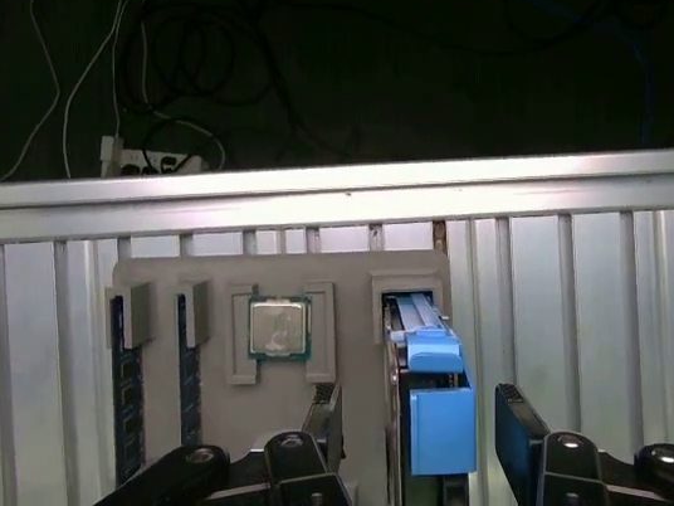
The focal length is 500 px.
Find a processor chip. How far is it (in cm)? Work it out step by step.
Pixel: (281, 329)
Endpoints: (248, 328), (309, 328)
Apparent size = 309 - 248 = 61 px
Actual size ~ 3.6 cm
Depth = focal length * actual size / apparent size = 500 * 3.6 / 61 = 29.5 cm
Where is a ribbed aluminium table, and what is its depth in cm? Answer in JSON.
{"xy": [619, 281], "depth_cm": 31.5}
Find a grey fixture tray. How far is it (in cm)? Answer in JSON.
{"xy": [356, 281], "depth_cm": 30.6}
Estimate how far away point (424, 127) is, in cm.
113.7
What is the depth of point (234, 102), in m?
1.134
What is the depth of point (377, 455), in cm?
30.5
